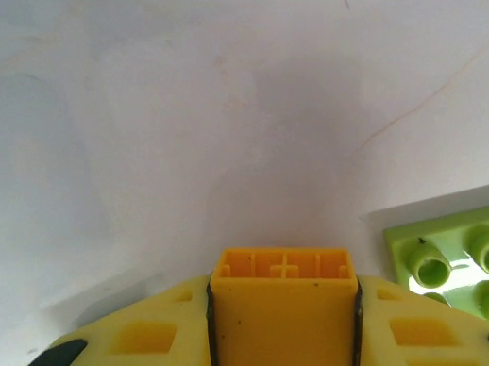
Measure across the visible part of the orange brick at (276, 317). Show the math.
Physical span ≈ 2.7 cm
Endpoints: (214, 317), (355, 317)
Apparent span = 355 − 214 = 141 px
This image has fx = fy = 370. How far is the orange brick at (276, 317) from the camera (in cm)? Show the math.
Distance = focal length × physical span / apparent span = 370 × 2.7 / 141 = 7.1 cm
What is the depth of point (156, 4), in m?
0.098
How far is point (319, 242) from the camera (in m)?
0.107
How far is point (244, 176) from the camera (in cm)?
10.5
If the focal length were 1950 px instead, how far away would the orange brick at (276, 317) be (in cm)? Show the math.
Distance = focal length × physical span / apparent span = 1950 × 2.7 / 141 = 37.3 cm
